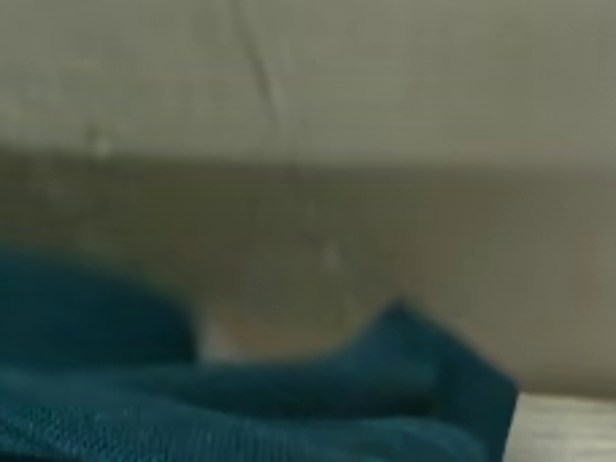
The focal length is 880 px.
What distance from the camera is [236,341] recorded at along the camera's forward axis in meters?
0.63

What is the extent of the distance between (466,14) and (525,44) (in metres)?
0.03

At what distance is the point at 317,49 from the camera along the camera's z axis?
14.99 inches

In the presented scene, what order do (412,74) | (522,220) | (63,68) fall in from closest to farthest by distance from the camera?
(412,74) < (63,68) < (522,220)

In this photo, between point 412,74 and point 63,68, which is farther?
point 63,68

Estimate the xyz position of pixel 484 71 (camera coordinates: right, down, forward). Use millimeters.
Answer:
(76, -69, 376)

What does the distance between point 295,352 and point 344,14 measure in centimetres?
31.8

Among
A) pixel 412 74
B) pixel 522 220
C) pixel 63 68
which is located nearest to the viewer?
pixel 412 74

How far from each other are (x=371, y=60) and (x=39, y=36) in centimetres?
15.2

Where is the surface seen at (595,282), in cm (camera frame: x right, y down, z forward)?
(16.2, 2.9, 49.5)

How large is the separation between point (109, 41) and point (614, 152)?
238mm

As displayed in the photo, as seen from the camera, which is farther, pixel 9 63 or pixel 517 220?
pixel 517 220

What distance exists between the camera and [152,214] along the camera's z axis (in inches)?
19.95

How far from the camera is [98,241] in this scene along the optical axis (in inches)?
21.31

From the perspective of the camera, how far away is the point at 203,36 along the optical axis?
1.260 ft

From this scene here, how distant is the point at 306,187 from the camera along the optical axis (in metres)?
0.47

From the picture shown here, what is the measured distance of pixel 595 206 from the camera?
0.44 meters

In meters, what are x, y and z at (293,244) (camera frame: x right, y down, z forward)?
(-0.009, 0.007, 0.513)

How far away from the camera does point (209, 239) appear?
1.708 feet

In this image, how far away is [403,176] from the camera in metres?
0.44

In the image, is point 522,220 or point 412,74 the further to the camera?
point 522,220

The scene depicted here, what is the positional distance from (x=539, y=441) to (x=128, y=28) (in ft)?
1.22

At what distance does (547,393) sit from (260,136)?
0.945ft
